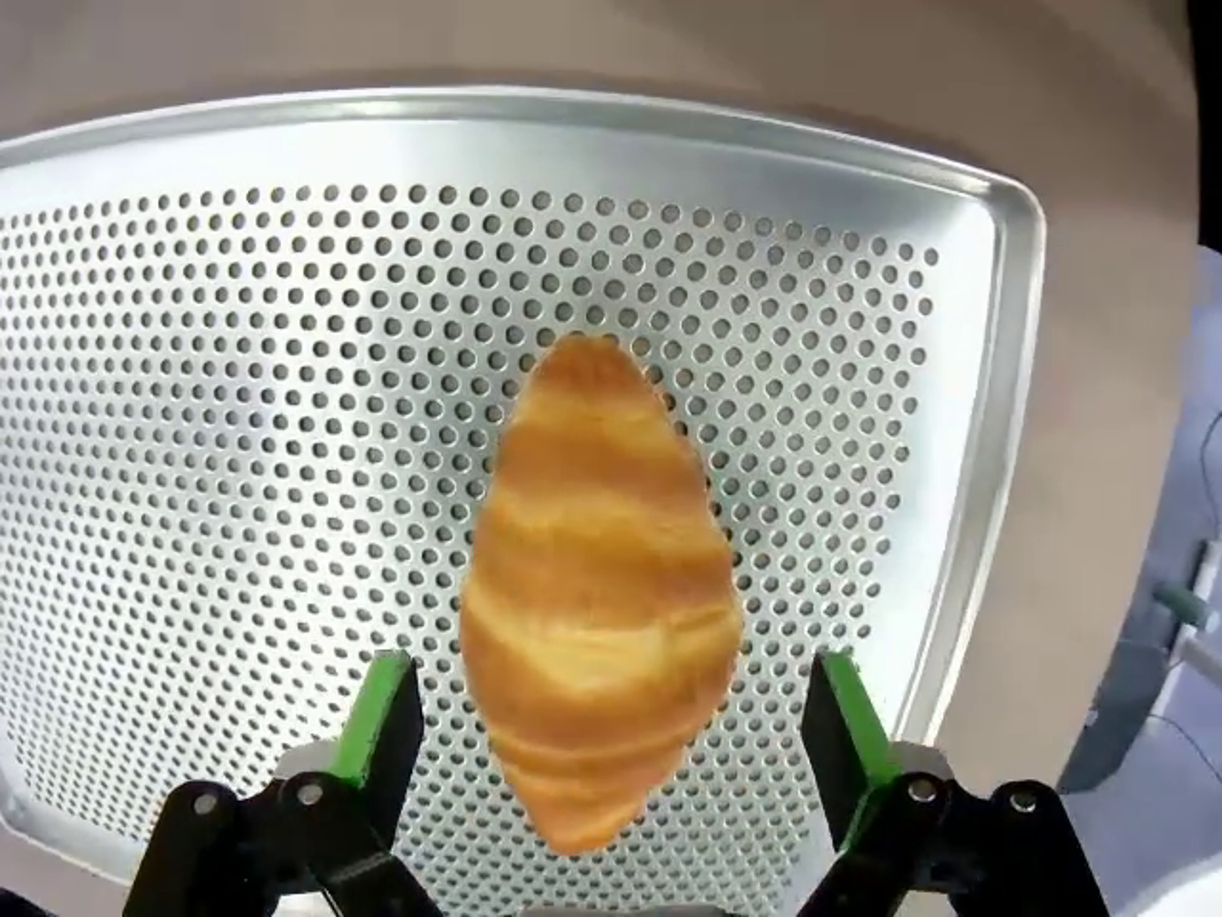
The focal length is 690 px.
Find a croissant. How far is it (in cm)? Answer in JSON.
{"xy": [600, 629], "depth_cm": 14.2}
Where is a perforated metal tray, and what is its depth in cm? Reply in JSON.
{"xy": [281, 306], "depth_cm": 17.0}
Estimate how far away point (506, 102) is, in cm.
15.4
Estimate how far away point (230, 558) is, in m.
0.188
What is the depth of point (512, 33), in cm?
15.6
